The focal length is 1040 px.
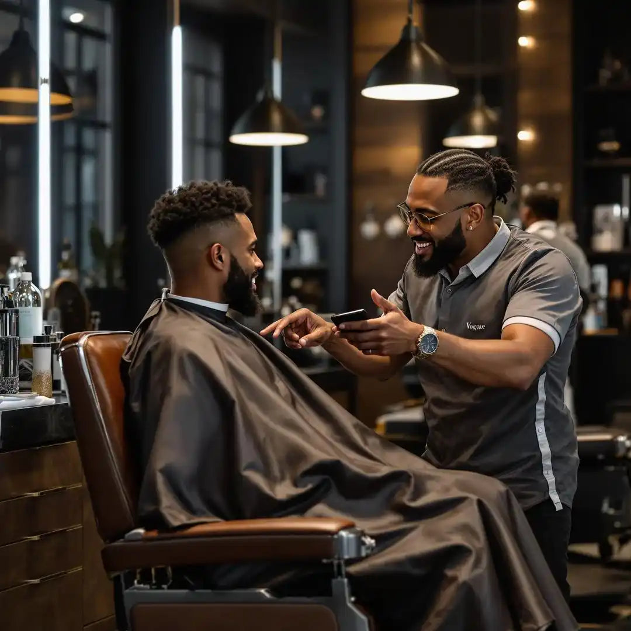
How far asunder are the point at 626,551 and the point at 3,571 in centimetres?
342

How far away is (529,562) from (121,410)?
842 millimetres

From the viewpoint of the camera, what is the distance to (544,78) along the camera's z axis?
7211 millimetres

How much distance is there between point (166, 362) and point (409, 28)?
2.56m

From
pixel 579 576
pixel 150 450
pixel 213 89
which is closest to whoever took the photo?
pixel 150 450

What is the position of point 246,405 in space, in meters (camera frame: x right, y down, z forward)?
(-0.14, 0.18, 2.11)

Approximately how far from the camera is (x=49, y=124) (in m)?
4.61

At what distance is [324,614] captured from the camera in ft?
5.97

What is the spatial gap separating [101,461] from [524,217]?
3883 mm

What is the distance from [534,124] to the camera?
713cm

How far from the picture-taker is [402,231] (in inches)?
276

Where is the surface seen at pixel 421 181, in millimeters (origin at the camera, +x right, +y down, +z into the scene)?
(239, -302, 2346)

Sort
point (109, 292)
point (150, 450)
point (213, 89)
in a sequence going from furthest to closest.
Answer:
point (213, 89), point (109, 292), point (150, 450)

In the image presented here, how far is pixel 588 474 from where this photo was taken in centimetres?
438

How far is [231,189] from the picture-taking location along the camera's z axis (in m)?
2.29

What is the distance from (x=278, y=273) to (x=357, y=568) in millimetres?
5418

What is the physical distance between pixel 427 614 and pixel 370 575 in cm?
12

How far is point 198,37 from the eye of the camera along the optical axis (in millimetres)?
6441

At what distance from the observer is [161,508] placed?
189 cm

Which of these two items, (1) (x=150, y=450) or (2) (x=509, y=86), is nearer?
(1) (x=150, y=450)

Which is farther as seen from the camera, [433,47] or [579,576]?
[433,47]

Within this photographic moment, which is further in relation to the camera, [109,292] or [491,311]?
[109,292]

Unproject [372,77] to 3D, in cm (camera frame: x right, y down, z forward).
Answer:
(22, -93, 408)
